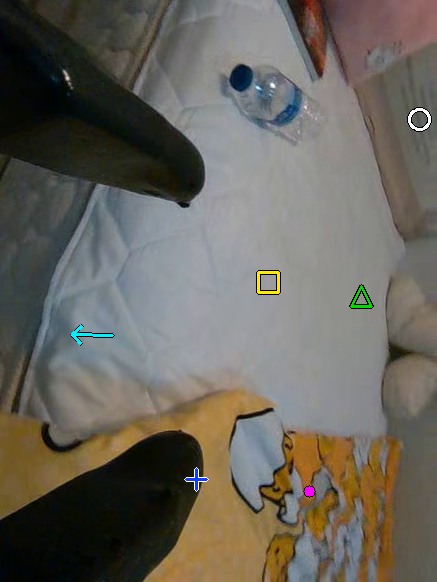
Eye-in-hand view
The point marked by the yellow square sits 21.0 in from the camera.
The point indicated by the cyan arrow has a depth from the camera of 12.6 in.
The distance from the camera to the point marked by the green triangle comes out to 37.7 in.
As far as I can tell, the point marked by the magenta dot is 24.1 in from the camera.
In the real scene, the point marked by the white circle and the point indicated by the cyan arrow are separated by 42.9 in, point to point.
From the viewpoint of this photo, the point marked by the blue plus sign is 3.6 in away.
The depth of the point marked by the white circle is 39.6 in.
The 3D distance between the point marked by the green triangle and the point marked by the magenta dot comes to 20.5 in.
